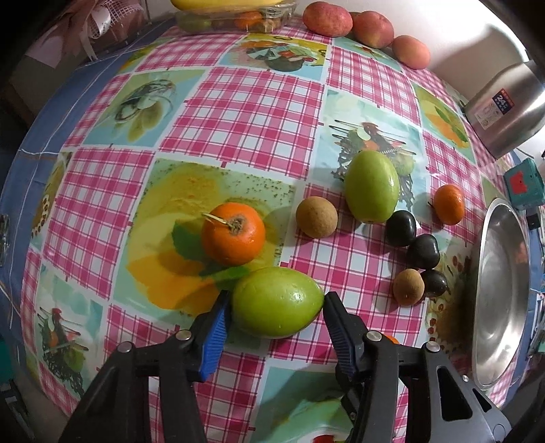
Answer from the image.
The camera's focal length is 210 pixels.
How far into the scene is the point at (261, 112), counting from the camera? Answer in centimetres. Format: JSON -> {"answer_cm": 15.5}
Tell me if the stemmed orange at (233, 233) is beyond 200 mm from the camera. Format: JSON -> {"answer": false}
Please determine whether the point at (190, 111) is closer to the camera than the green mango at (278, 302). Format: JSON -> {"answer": false}
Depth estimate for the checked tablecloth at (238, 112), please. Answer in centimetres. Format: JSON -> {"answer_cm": 15.3}
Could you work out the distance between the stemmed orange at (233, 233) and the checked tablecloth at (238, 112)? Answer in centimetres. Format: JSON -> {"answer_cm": 11.7}
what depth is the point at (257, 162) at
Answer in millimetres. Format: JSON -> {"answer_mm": 145}
